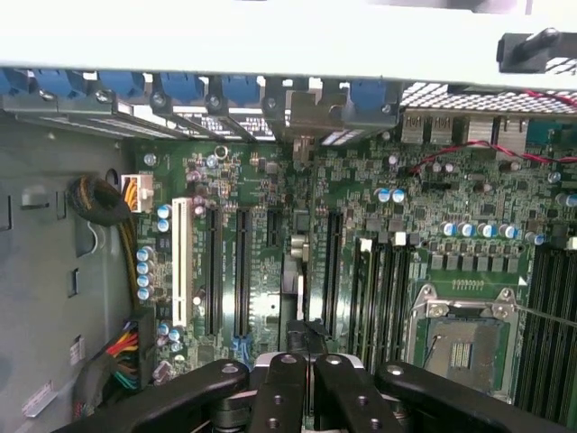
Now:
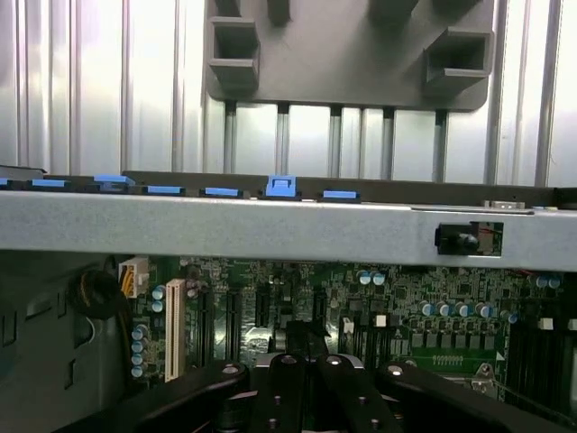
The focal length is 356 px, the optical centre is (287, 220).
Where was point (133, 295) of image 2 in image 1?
[138, 209]
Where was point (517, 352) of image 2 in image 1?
[542, 274]
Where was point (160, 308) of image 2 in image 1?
[165, 228]
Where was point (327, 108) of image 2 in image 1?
hidden
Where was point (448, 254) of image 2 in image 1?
[511, 72]
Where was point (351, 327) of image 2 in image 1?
[368, 244]
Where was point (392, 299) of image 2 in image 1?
[411, 220]
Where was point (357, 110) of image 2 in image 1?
hidden
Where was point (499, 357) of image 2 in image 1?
[521, 282]
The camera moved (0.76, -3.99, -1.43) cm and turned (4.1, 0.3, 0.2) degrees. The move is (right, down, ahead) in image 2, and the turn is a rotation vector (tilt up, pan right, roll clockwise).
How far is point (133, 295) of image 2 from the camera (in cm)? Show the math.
Match in image 1: (138, 209)
Lens distortion: small
Without the rotation = (138, 209) rotated by (-4.1, -0.3, -0.2) degrees = (136, 235)
Disparity in y = 235 - 295 = -60 px
Pixels from centre = 235 - 220 = 15 px
Depth = (focal length * move down - pixels from centre * move ahead) / disparity = (356 * (-3.99) - 15 * (-1.43)) / (-60) = (-1420.44 - (-21.45)) / (-60) = -1398.99 / (-60) = 23.3 cm
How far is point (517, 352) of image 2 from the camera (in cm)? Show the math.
Match in image 1: (542, 274)
Lens distortion: small
Without the rotation = (542, 274) rotated by (-4.1, -0.3, -0.2) degrees = (543, 299)
Disparity in y = 299 - 352 = -53 px
Pixels from centre = 299 - 220 = 79 px
Depth = (focal length * move down - pixels from centre * move ahead) / disparity = (356 * (-3.99) - 79 * (-1.43)) / (-53) = (-1420.44 - (-112.97)) / (-53) = -1307.47 / (-53) = 24.7 cm
